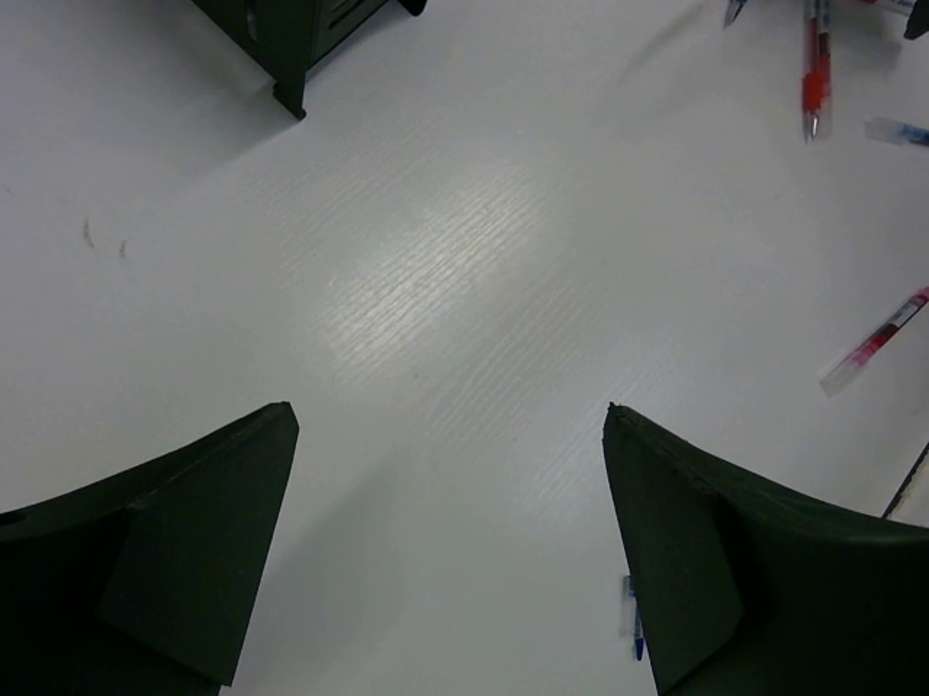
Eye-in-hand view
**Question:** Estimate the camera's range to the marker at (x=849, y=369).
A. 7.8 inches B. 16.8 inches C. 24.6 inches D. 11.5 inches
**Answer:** B.

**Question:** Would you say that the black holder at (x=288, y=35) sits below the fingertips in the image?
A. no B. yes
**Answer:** A.

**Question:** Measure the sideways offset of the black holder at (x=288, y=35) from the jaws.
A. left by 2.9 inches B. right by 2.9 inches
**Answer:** A.

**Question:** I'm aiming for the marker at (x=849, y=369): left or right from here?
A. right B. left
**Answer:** A.

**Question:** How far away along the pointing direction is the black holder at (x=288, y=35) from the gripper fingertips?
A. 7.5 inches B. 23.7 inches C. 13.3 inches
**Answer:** A.

